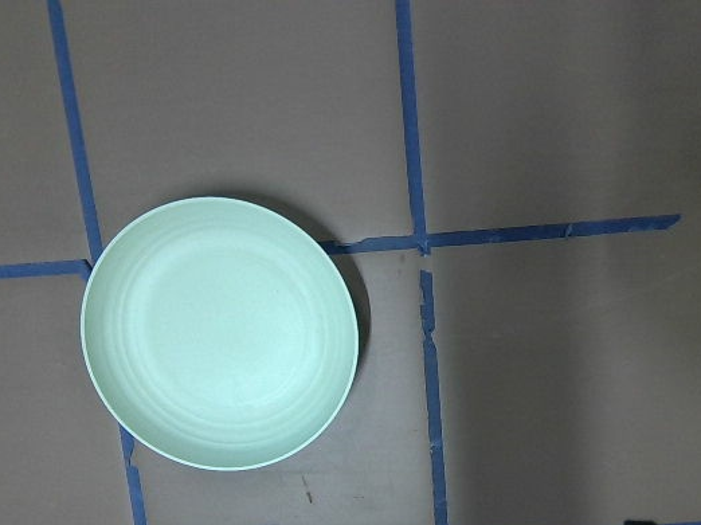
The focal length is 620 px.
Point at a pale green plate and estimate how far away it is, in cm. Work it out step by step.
Pixel: (218, 322)
Edge pixels: (114, 240), (324, 427)
Size in pixels = sqrt((324 - 114)^2 + (427 - 240)^2) = 281 px
Real size: about 19.8 cm
Distance = focal length * real size / size in pixels = 620 * 19.8 / 281 = 43.7 cm
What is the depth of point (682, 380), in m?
0.47
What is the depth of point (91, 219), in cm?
45.9
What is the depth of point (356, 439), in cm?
48.3
